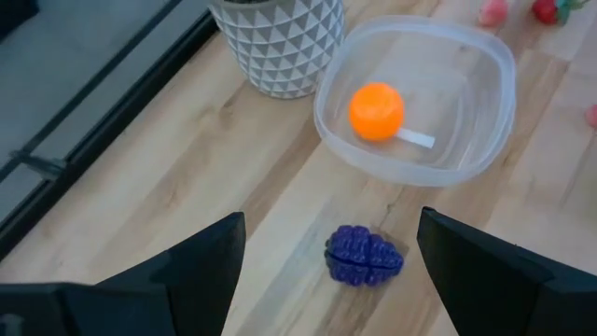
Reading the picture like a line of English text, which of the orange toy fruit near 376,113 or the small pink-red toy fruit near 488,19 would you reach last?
The small pink-red toy fruit.

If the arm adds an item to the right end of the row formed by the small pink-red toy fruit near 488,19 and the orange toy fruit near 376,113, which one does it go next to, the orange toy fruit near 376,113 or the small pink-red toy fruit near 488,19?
The small pink-red toy fruit.

